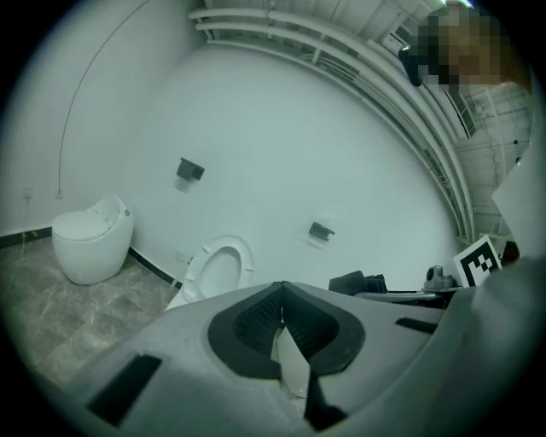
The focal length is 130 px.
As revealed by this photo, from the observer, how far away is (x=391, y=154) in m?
1.058

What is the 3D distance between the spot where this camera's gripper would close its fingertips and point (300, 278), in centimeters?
107.8

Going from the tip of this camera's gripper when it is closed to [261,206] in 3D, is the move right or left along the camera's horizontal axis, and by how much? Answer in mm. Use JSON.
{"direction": "left", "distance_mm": 129}

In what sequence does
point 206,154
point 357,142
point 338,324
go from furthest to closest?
point 357,142 → point 206,154 → point 338,324

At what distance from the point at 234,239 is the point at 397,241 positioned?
167.9 centimetres

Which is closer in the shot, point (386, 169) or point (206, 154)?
point (206, 154)

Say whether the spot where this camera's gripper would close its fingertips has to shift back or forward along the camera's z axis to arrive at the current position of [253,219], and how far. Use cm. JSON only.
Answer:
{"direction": "forward", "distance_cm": 86.4}

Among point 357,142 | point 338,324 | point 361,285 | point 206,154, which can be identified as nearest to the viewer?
point 338,324

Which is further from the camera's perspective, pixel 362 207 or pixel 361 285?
pixel 362 207

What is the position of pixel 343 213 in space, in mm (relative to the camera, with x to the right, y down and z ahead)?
(570, -43, 1047)

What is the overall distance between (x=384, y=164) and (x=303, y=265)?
4.293 ft

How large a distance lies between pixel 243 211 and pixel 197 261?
48.1 cm

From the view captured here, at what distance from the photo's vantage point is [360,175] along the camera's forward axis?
103.6 cm

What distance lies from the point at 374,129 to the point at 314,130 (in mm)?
746

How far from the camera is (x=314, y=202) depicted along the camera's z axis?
101.2cm

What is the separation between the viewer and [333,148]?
99.0 centimetres

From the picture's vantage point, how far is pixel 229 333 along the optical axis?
42mm

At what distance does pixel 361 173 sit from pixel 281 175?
2.445 ft

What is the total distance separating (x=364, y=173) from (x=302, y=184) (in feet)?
2.096

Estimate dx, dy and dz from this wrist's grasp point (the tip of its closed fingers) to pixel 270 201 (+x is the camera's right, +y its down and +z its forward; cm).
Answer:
(-6.4, -18.2, 86.6)

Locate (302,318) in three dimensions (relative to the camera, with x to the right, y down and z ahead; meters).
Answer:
(0.017, 0.069, 0.075)

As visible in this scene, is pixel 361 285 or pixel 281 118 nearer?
pixel 361 285

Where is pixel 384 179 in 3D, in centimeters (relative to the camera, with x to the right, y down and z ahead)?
(109.1, -40.0, 106.9)

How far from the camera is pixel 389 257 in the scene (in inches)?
45.68

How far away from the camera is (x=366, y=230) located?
42.90 inches

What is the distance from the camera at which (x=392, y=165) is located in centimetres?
106.9

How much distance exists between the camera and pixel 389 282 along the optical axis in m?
1.205
